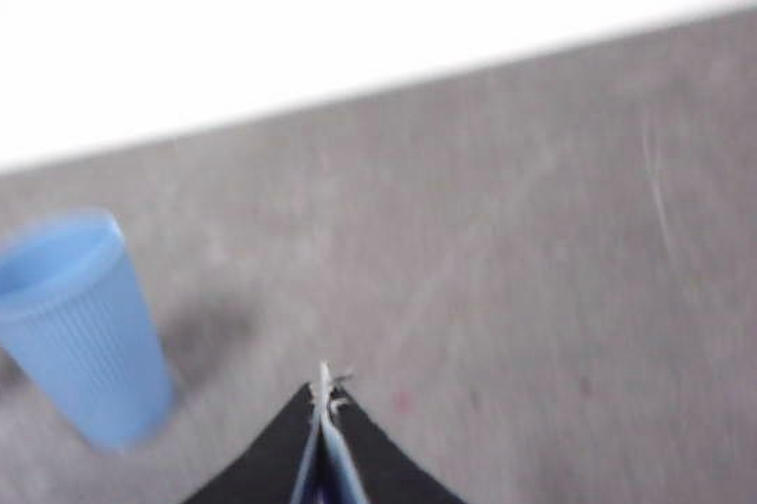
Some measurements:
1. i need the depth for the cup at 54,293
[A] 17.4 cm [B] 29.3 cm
[B] 29.3 cm
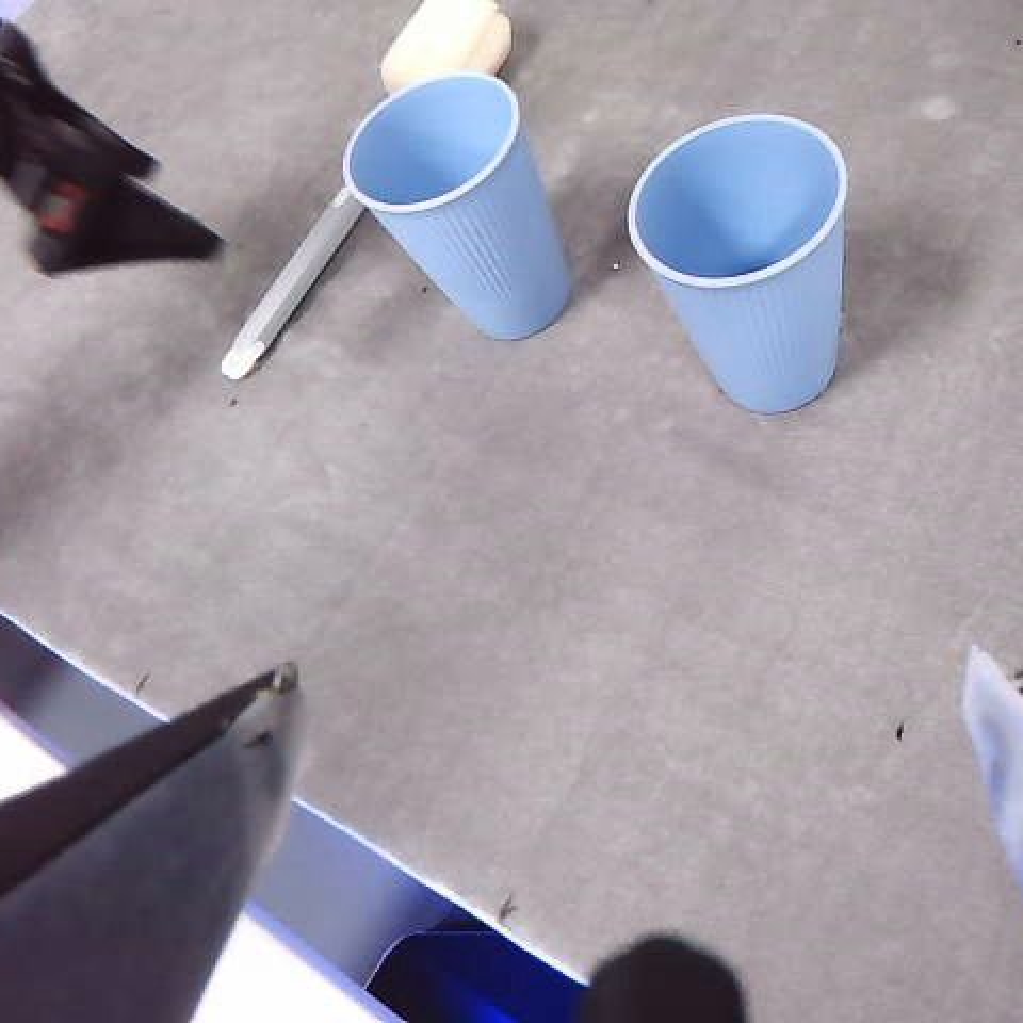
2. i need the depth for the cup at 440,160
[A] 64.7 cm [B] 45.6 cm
[B] 45.6 cm
